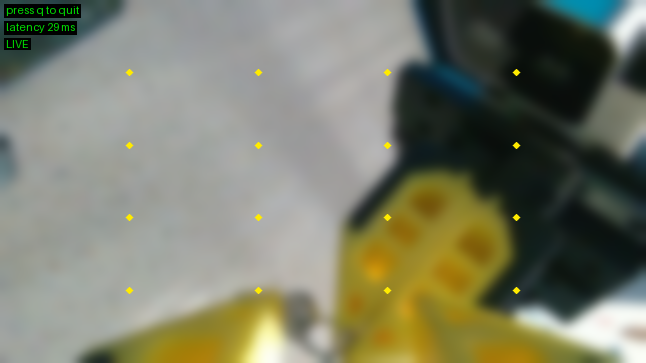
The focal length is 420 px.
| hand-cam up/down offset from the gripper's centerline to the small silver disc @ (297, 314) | 34 mm down |
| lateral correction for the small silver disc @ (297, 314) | left |
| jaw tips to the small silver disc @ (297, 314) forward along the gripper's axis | 31 mm |
